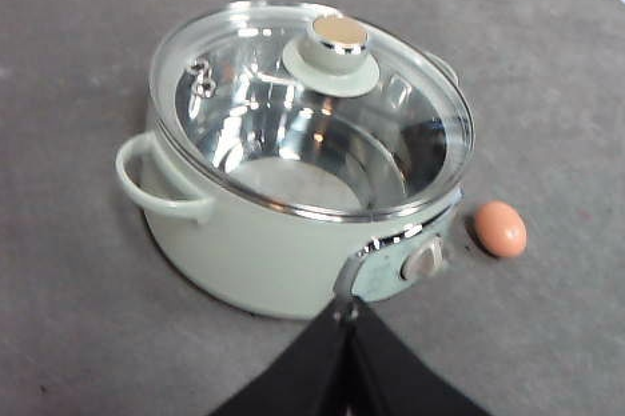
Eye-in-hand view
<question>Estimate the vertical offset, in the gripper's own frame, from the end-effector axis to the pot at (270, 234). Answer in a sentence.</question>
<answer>Shift 8.1 cm down.</answer>
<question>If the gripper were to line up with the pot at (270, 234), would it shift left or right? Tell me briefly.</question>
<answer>left</answer>
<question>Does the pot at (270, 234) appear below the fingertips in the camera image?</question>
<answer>No.</answer>
